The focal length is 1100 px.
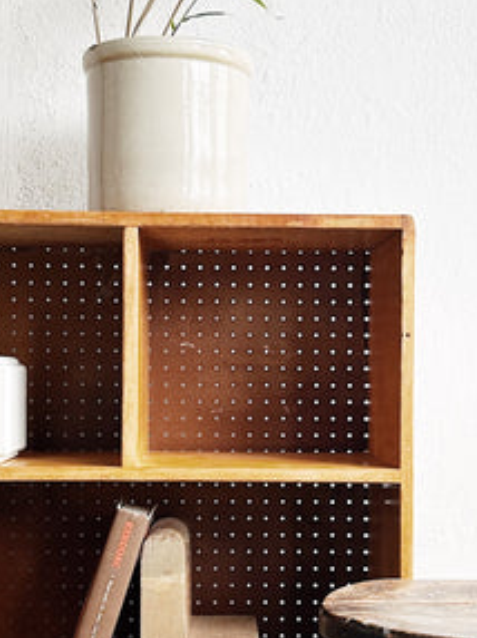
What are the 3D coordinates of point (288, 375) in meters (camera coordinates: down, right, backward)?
(0.11, 0.10, -2.11)

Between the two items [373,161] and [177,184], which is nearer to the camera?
[177,184]

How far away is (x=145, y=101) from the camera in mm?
1770

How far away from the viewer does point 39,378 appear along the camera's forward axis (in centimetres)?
209

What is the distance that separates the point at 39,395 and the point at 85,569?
13.6 inches

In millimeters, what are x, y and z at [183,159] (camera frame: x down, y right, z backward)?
(-252, -87, -1775)

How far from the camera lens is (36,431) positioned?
2.09m

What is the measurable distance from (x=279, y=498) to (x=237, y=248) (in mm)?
484

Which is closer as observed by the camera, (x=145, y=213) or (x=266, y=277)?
(x=145, y=213)

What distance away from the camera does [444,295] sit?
2.19m

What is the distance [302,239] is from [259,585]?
68 cm

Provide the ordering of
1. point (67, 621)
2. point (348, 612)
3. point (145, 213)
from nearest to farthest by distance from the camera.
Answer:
point (348, 612)
point (145, 213)
point (67, 621)

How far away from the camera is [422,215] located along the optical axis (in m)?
2.18

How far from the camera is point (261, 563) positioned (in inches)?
82.6

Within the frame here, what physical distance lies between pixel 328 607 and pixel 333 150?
1.02 meters

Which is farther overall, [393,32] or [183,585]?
[393,32]

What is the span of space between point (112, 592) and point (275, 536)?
0.44 m

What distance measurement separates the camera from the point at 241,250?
211cm

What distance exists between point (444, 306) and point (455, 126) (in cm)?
36

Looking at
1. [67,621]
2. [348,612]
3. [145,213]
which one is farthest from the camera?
[67,621]

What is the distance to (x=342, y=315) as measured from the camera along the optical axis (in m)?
2.12

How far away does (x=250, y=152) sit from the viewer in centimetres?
217

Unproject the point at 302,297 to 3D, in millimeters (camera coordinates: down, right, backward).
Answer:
(-39, 122, -2123)
